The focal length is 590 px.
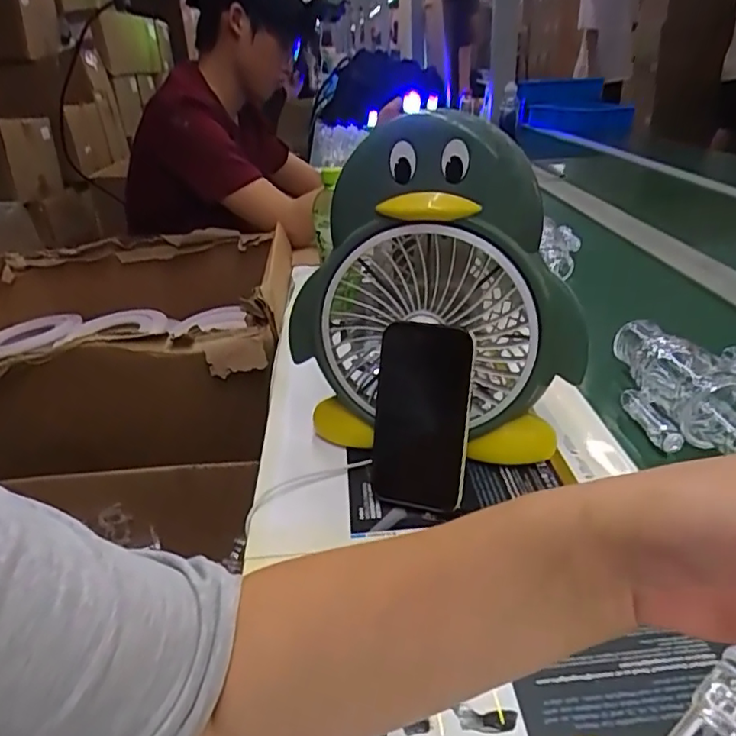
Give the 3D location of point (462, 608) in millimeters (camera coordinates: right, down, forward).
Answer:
(37, 93, 229)

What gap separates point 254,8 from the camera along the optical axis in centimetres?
112.6

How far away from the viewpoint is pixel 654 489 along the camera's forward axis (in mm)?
182

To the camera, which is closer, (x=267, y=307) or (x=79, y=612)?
(x=79, y=612)

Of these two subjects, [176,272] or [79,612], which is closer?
[79,612]

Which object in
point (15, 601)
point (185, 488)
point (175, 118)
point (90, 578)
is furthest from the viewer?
point (175, 118)

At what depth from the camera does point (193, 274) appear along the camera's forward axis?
3.880 feet

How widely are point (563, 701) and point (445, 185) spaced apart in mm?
360

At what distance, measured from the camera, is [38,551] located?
0.774 ft

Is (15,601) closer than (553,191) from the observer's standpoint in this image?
Yes

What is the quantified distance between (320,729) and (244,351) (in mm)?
580

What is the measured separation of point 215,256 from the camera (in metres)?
1.18

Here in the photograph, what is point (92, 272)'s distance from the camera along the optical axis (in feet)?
3.89

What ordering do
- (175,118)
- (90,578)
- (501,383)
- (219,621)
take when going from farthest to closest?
(175,118) > (501,383) > (219,621) > (90,578)

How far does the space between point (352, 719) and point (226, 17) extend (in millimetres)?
1283

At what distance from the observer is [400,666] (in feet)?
0.79

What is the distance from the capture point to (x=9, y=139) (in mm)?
2358

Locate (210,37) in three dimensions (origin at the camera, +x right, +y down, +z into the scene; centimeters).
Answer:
(-33.2, -69.5, 123.6)

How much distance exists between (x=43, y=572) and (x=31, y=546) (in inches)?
0.46

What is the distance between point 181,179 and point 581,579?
111.0 cm

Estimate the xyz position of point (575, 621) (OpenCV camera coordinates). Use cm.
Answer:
(7.3, 8.9, 20.8)

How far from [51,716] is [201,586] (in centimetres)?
7.9

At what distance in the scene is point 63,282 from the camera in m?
1.17
